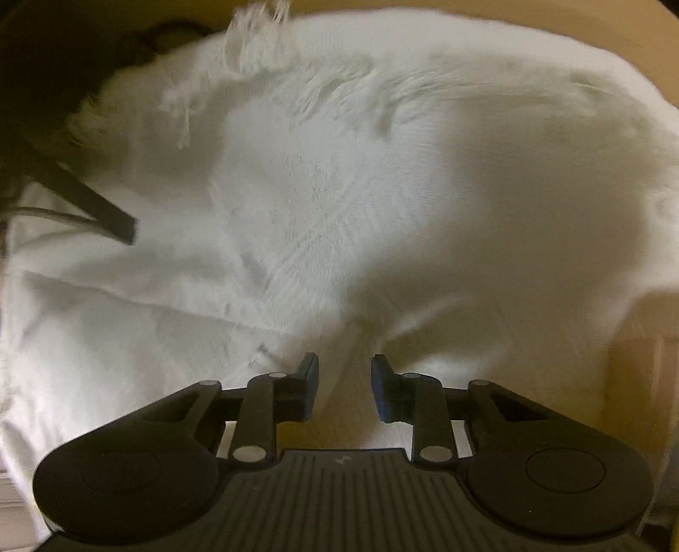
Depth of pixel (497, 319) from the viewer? 0.135 m
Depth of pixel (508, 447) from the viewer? 0.053 m
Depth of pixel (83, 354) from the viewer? 0.189 m
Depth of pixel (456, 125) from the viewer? 0.100 m
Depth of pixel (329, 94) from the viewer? 0.106 m
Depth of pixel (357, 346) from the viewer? 0.164 m
